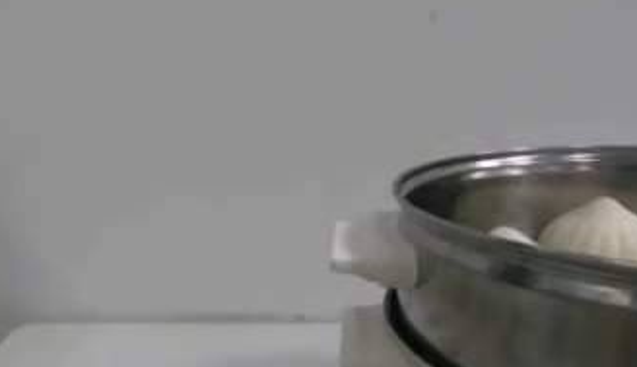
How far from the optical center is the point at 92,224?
2.300 feet

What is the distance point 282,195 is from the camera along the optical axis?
0.699m

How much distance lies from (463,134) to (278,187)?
0.198 meters

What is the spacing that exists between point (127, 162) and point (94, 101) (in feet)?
0.240

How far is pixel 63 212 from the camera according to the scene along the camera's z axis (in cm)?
69.7

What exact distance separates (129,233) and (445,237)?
0.491 metres

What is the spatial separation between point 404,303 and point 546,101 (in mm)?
403

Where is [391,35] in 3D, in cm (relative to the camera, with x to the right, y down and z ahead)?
(6.9, -14.5, 67.0)

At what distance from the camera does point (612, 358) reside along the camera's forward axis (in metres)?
0.248

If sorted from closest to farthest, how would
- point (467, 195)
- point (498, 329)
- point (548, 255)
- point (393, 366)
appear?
1. point (548, 255)
2. point (498, 329)
3. point (393, 366)
4. point (467, 195)

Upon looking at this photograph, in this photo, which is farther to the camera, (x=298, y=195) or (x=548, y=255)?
(x=298, y=195)

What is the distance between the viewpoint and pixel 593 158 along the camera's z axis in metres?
0.467

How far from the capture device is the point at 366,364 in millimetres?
351

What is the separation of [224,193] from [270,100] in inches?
4.41

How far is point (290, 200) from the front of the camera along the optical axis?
700mm

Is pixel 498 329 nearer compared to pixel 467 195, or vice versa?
pixel 498 329

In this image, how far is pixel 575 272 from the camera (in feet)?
0.817

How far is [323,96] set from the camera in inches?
26.81

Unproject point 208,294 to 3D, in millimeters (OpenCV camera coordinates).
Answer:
(-127, 127, 718)

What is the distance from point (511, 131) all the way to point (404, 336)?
0.402 metres

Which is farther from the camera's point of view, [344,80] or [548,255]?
[344,80]

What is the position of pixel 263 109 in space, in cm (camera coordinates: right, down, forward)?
(-6.1, -7.6, 68.2)

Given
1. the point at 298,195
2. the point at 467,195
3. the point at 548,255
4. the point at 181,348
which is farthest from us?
the point at 298,195
